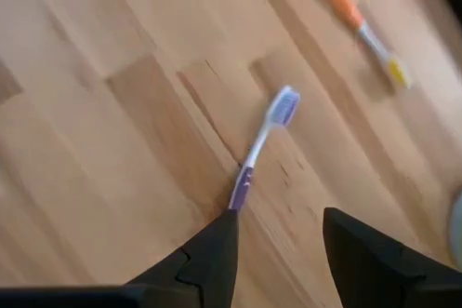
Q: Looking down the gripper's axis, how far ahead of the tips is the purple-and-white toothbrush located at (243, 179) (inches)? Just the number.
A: 4.1
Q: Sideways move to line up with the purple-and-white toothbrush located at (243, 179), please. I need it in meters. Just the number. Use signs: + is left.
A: +0.021
